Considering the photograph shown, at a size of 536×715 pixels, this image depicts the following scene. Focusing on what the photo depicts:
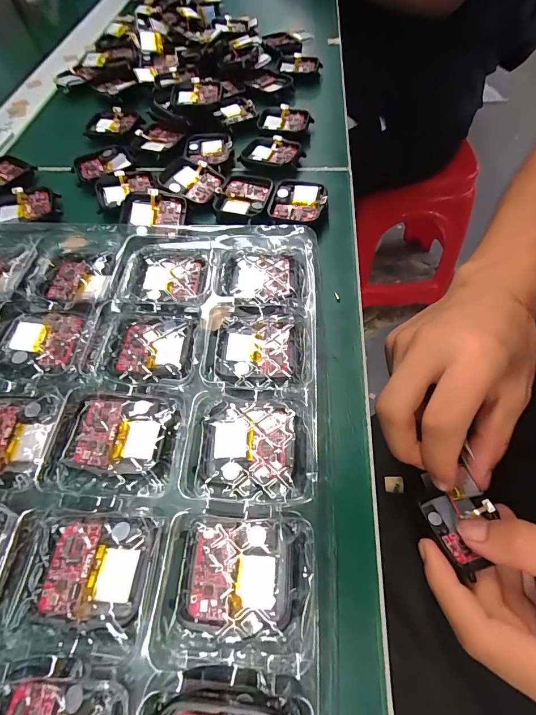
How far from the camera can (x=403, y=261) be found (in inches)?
46.47

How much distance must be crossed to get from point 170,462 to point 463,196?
891 mm

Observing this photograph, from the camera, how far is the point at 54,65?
0.39 metres

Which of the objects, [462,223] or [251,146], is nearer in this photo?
[251,146]

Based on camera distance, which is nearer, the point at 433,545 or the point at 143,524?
the point at 143,524

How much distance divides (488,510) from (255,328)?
0.534 feet

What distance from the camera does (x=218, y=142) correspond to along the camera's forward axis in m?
0.29

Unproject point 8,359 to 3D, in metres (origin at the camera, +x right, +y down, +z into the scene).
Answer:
(-0.131, 0.000, 0.188)

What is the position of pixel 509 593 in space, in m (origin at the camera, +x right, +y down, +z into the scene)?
(0.125, 0.121, 0.186)

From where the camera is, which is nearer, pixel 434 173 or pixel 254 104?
pixel 254 104

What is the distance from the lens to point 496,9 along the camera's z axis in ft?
1.68

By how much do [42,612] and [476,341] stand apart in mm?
218

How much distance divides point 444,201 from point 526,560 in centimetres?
81.4

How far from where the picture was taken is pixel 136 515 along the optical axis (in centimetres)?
14.6

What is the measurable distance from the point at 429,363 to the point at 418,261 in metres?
1.10

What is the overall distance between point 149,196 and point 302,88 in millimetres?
211

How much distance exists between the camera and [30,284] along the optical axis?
0.21 m

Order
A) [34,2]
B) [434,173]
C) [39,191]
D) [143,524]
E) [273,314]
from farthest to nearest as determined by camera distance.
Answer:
[34,2], [434,173], [39,191], [273,314], [143,524]

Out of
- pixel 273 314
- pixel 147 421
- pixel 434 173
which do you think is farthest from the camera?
pixel 434 173

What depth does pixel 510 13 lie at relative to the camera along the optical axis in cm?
52.4

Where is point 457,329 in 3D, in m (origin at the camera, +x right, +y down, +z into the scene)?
(0.103, -0.016, 0.194)

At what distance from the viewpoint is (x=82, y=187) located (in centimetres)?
27.4

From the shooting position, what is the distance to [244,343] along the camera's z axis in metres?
0.19
